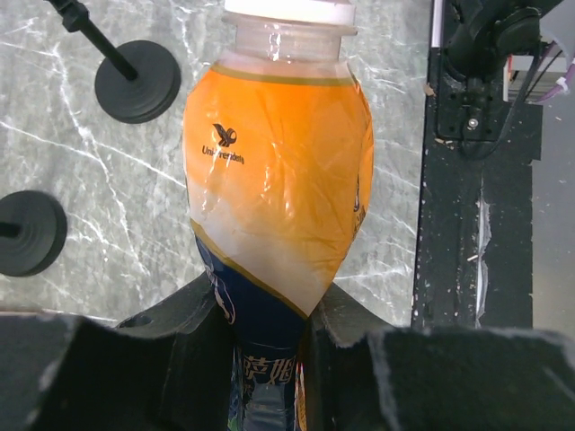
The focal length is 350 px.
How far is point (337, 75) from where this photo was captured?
8.0 centimetres

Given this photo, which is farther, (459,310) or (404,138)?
(404,138)

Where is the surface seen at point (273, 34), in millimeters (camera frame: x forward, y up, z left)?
(75, 39, 3)

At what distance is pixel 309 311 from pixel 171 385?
0.118ft

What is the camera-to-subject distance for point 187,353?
7.1cm

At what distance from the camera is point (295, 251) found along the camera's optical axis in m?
0.079

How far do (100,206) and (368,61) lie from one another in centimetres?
38.1

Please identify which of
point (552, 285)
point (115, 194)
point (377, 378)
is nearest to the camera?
point (377, 378)

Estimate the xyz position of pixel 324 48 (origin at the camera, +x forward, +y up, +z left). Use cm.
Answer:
(7.8, 3.8, -0.9)

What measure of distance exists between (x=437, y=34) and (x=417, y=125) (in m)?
0.123

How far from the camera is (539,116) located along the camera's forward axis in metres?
0.392

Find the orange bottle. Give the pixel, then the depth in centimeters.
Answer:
(278, 180), 7.5 centimeters

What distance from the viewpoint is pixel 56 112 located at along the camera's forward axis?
474 millimetres

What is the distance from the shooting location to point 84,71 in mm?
481

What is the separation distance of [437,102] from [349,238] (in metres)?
0.386

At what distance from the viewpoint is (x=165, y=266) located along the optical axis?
0.415m

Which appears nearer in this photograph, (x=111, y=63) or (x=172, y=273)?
(x=172, y=273)

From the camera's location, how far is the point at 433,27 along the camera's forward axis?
0.431 meters
